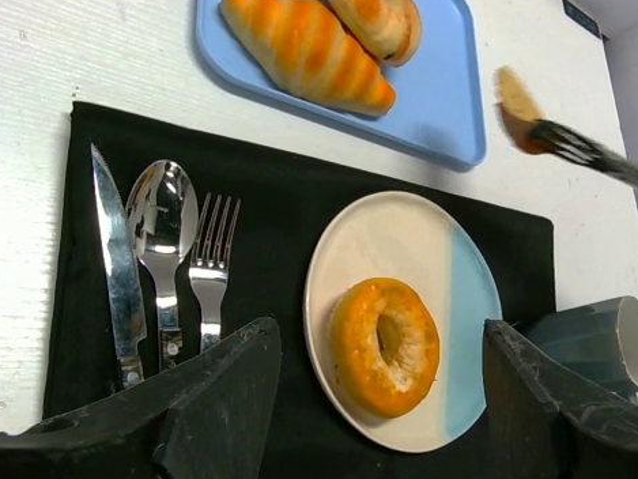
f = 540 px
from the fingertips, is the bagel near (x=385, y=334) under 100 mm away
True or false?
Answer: false
